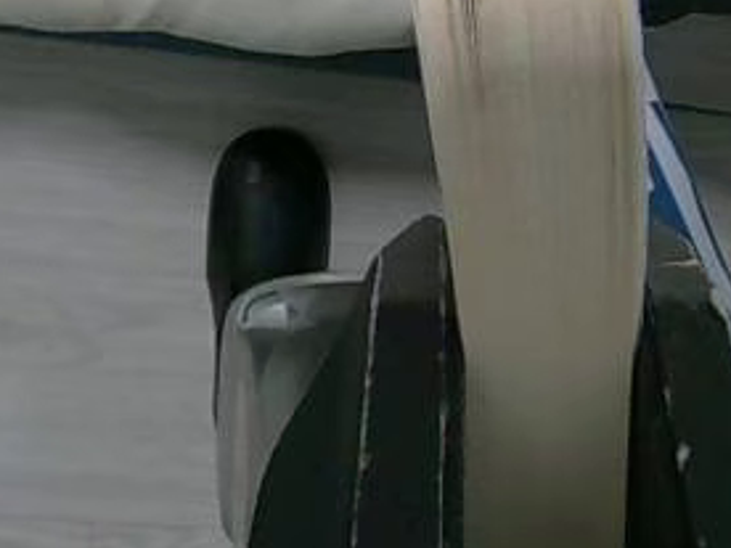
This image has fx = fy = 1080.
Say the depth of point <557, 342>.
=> 7.6 cm
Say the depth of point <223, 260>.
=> 68.7 cm
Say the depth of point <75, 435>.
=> 74.5 cm
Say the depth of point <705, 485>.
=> 6.9 cm
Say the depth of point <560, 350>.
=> 7.6 cm
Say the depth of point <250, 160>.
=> 66.9 cm
